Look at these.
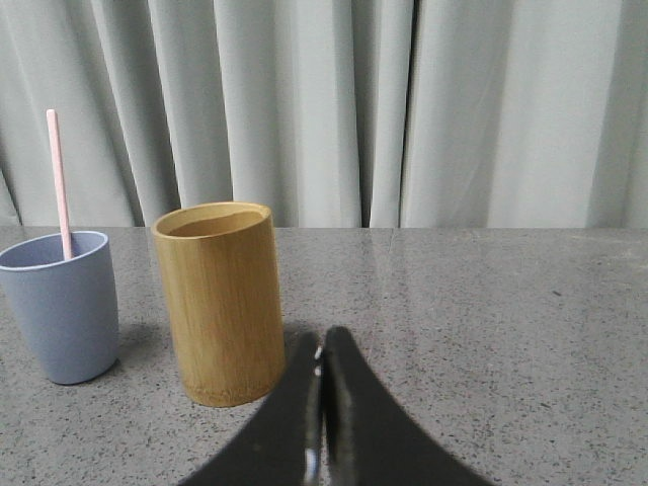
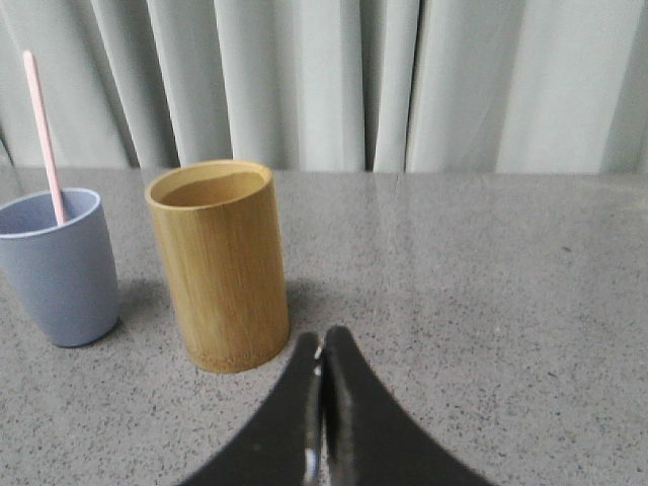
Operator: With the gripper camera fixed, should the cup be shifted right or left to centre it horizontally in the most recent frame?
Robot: right
